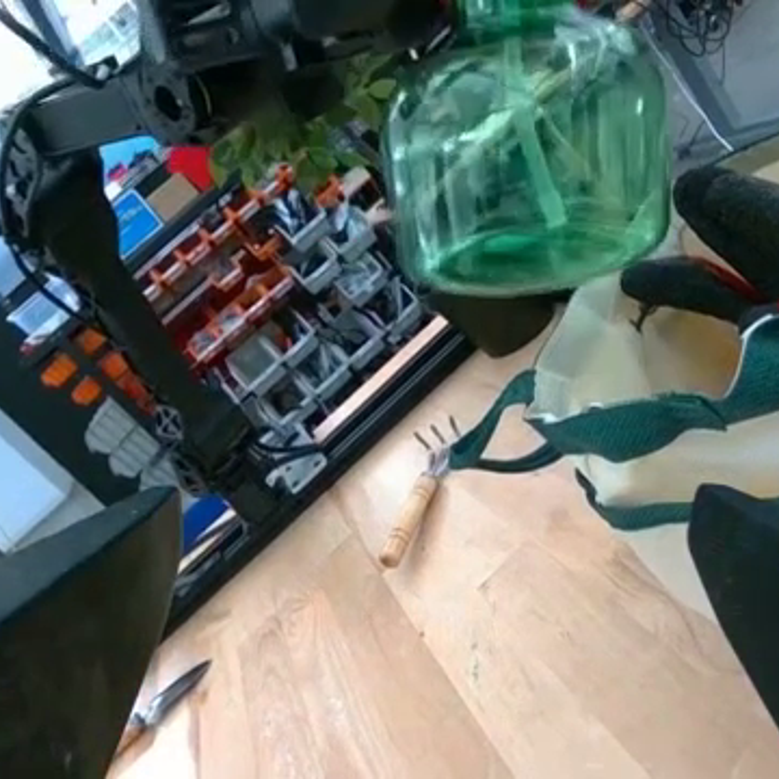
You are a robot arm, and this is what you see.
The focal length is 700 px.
Left or right of the claw is the red-black glove at (773, 217)? From what I can see, right.
How far in front of the tool tip does the red-black glove at (773, 217) sit along the gripper's axis, ignoring sideways offset? Give it in inches. Still 7.1 inches.
